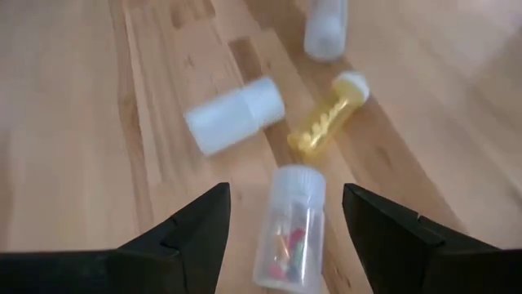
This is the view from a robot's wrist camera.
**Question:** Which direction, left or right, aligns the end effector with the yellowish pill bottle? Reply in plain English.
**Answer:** Pretty sure it's right.

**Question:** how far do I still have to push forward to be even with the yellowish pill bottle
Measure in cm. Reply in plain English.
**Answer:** Approximately 8.5 centimetres.

